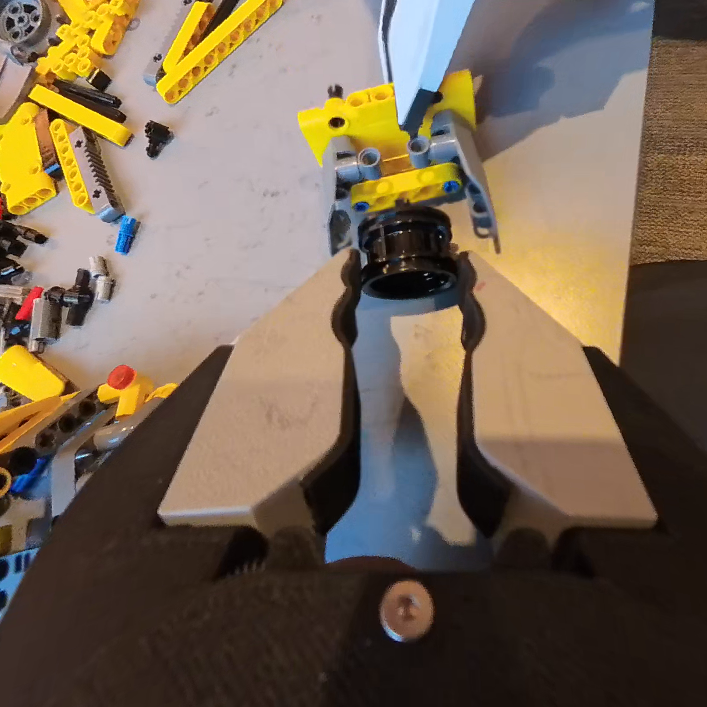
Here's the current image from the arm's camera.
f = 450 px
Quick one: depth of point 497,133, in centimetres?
Maybe 14.9 centimetres.
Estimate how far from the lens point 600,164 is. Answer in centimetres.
About 13.4 centimetres.
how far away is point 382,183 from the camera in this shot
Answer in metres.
Looks like 0.143 metres.
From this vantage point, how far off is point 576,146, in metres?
That's 0.138 metres.
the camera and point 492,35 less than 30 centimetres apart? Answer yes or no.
Yes
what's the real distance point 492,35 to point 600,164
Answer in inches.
Estimated: 2.8 inches.
